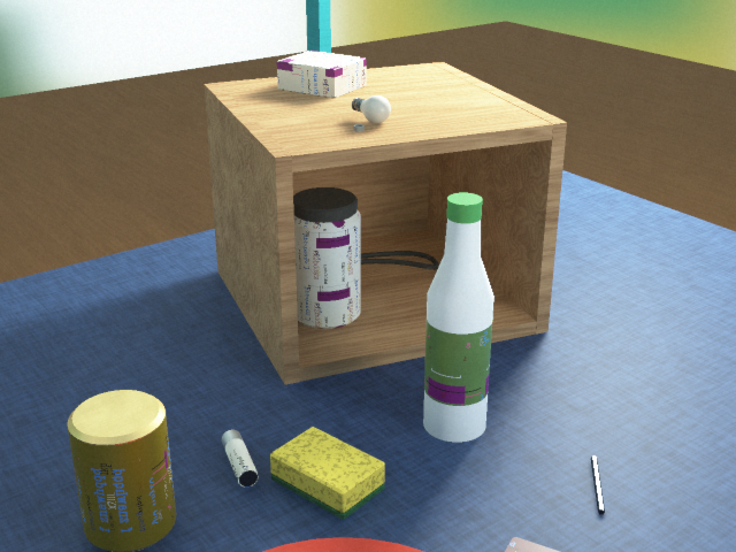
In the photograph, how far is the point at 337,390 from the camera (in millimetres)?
978

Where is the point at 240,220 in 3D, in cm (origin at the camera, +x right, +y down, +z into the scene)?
(-14.0, -6.2, 106.0)

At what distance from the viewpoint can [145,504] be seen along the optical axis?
745 millimetres

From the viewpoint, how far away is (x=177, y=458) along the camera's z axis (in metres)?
0.874

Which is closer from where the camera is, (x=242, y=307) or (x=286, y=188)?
(x=286, y=188)

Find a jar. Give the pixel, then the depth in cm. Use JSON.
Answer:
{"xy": [327, 257], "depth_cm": 101.9}

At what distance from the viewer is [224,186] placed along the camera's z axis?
1.113 meters

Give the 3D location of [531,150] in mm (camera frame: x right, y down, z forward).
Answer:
(176, -135, 1030)

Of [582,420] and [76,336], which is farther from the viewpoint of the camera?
[76,336]

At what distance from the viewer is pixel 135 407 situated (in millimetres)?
750

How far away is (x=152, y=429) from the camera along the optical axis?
0.729 metres

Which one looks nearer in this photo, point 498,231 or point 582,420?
point 582,420

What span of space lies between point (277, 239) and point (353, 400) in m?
0.180

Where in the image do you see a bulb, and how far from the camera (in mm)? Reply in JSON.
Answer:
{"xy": [373, 108], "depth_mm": 966}

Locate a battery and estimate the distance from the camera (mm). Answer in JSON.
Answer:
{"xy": [239, 459], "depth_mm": 842}

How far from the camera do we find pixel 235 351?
105.1 cm

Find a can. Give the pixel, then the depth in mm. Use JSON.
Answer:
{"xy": [123, 469], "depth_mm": 724}

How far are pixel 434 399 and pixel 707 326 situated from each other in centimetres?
39.8

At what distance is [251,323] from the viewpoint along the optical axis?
3.592 feet

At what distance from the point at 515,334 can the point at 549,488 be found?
26.9 centimetres

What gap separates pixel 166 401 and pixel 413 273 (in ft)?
1.225
